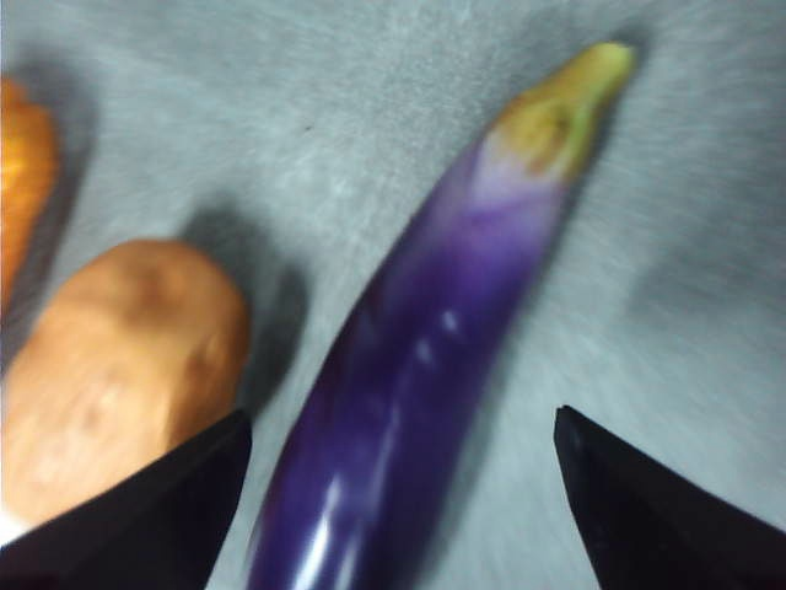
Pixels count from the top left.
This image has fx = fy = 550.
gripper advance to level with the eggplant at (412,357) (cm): 0.9
